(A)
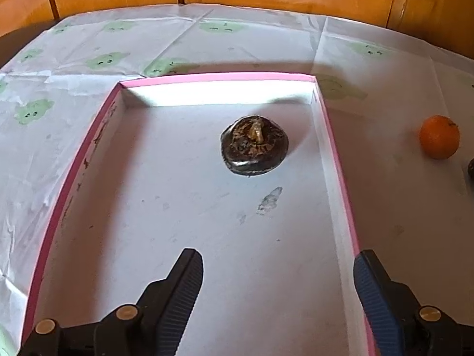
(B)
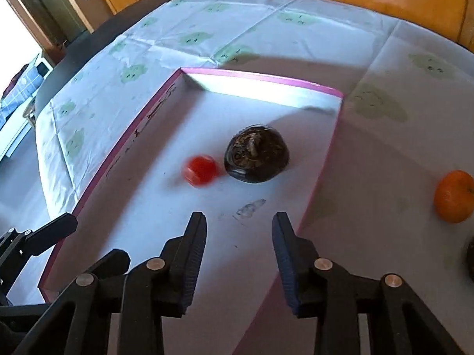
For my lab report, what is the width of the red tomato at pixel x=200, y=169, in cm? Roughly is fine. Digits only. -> 3
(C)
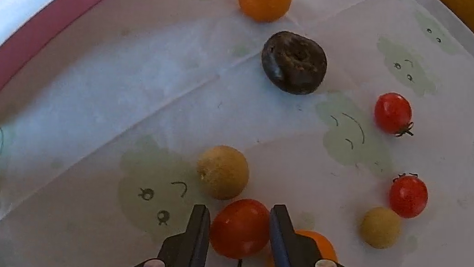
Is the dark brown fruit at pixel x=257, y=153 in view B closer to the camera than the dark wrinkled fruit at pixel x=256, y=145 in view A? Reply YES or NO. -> YES
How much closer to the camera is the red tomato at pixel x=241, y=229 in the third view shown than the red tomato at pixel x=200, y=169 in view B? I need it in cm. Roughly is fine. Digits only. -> 7
